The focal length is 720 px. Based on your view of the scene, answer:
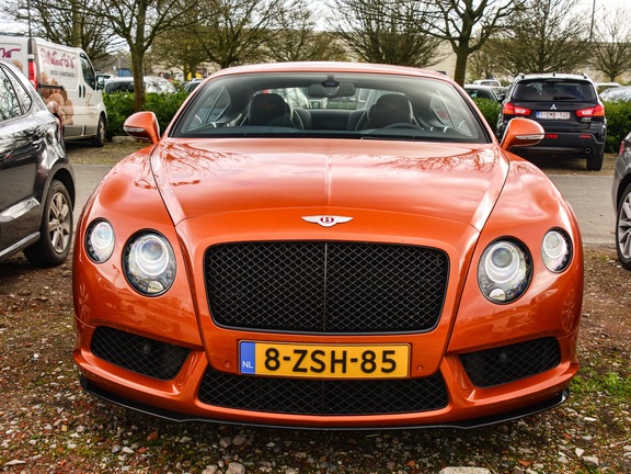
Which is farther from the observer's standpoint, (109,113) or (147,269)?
(109,113)

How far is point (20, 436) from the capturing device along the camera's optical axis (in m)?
2.92

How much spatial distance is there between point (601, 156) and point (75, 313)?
1218 centimetres

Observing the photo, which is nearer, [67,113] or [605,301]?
[605,301]

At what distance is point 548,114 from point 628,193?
708cm

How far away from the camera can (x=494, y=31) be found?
867 inches

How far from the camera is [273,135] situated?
382 centimetres

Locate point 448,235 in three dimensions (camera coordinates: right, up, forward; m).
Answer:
(0.48, 0.01, 2.57)

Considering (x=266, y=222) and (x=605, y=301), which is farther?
(x=605, y=301)

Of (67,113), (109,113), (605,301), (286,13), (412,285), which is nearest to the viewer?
(412,285)

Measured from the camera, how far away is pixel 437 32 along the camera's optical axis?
2267 cm

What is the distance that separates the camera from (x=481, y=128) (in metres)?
4.04

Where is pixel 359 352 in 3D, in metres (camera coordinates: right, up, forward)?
(0.15, -0.39, 2.45)

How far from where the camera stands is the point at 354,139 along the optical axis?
3.75 metres

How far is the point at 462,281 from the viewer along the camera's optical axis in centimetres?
251

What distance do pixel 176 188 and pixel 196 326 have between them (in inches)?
25.9

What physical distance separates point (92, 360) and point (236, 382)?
0.59 metres

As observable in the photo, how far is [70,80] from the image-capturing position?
1474 cm

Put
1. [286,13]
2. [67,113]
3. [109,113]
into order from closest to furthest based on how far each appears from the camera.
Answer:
[67,113] < [109,113] < [286,13]

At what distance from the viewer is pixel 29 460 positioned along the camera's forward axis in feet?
8.94

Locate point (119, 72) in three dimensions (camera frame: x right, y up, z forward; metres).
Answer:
(-18.40, 15.42, 67.86)

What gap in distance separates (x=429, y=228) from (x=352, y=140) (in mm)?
1247

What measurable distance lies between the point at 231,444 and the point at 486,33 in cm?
2079
